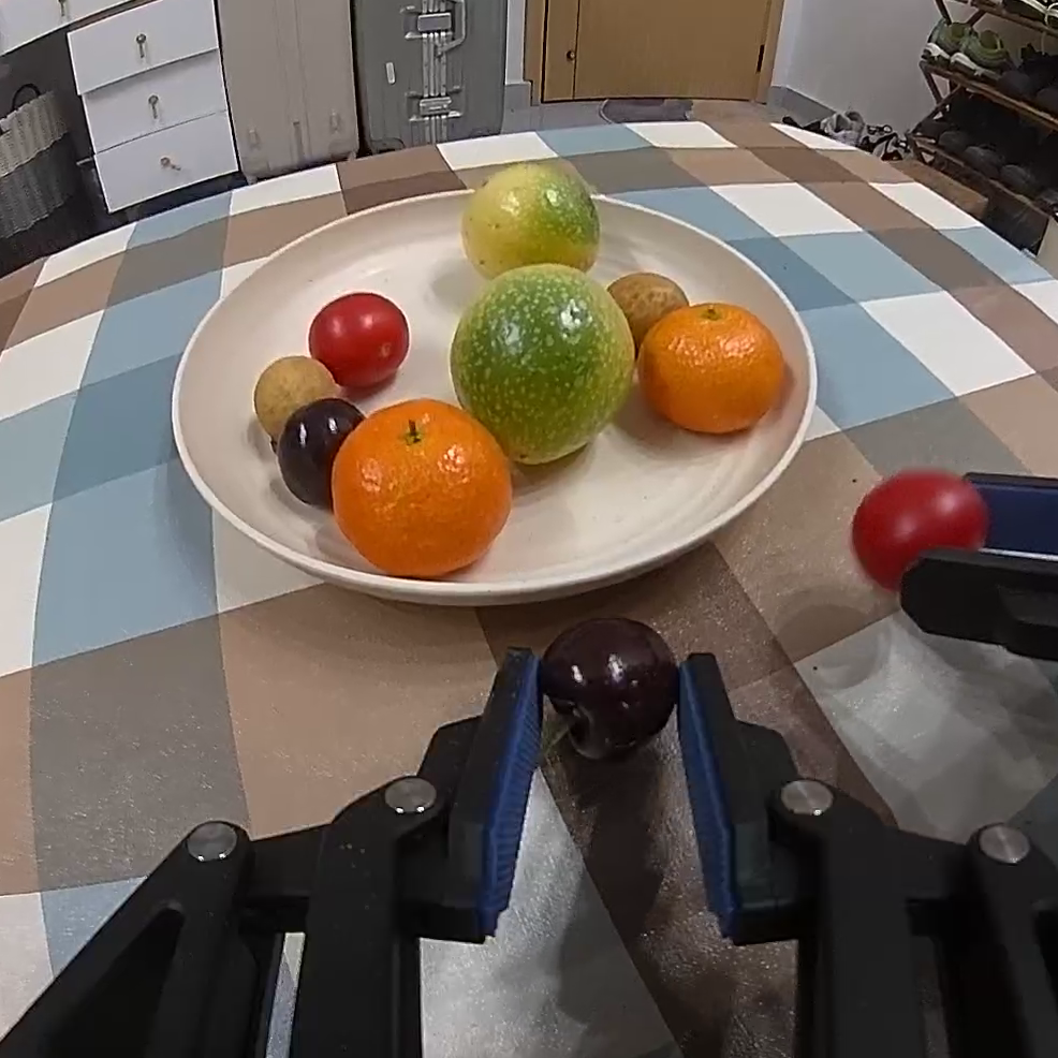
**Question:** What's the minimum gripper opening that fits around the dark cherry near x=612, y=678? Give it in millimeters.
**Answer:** Around 24mm, I'd say.

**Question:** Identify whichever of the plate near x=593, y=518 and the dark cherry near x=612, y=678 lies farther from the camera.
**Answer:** That would be the plate.

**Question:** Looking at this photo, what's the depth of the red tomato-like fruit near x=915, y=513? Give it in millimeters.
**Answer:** The depth is 125mm.

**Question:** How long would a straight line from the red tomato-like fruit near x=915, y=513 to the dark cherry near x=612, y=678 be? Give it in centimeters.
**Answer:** Close to 7.0cm.

